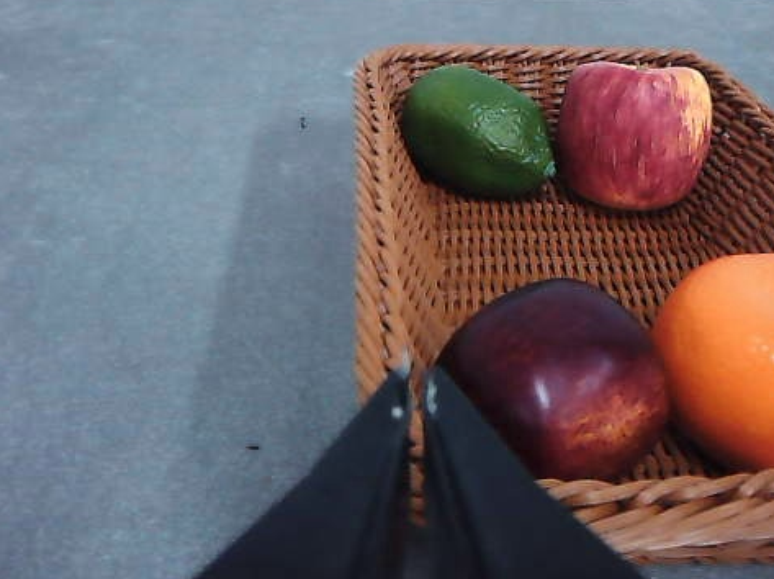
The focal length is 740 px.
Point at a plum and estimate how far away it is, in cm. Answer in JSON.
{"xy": [558, 377], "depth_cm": 19.8}
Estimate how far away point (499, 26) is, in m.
0.632
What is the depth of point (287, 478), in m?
0.247
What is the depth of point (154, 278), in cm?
33.1
